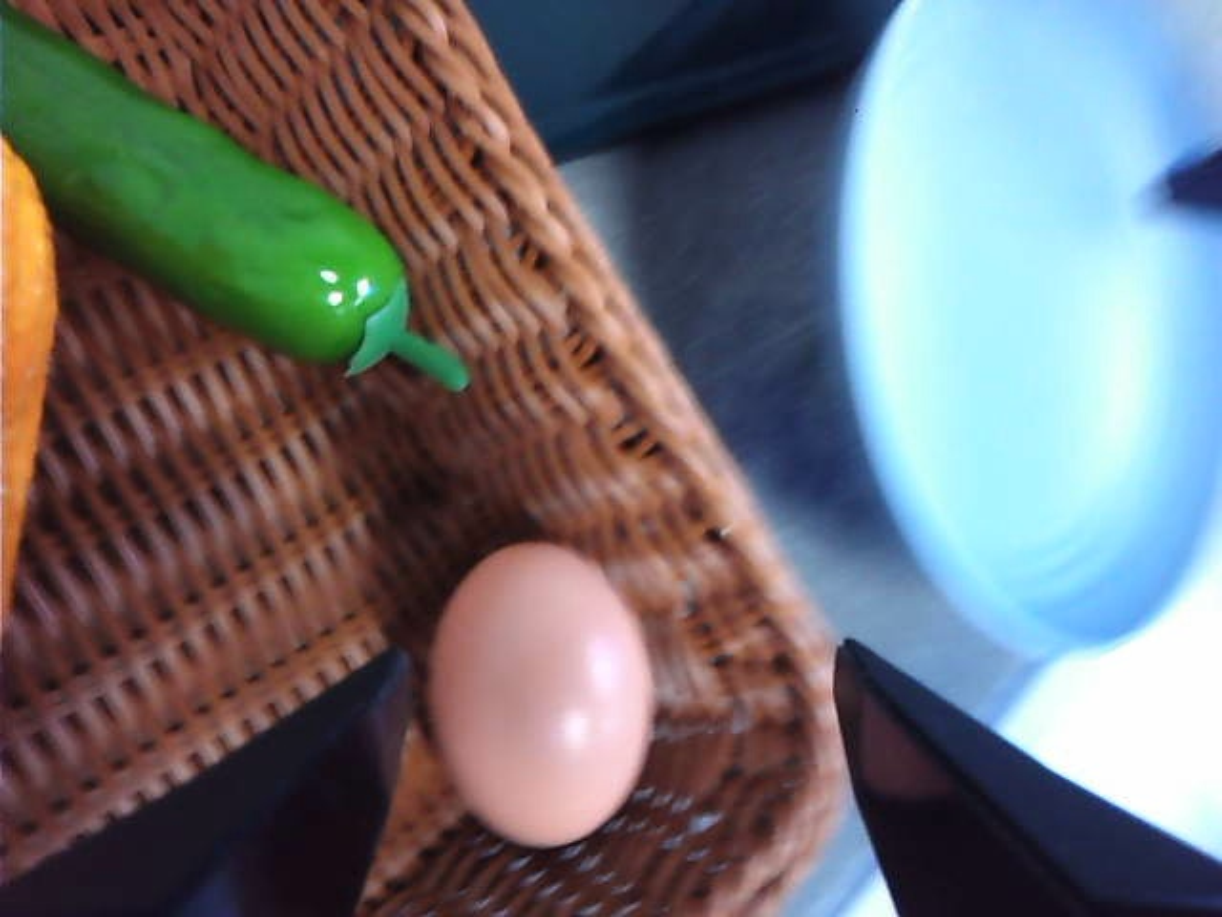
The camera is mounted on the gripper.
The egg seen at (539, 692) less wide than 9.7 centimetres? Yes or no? yes
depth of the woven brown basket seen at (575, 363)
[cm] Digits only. 17.6
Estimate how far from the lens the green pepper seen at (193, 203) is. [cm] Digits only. 15.6
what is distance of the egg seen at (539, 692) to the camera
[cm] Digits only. 16.1
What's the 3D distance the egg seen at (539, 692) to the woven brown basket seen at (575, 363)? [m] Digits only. 0.065
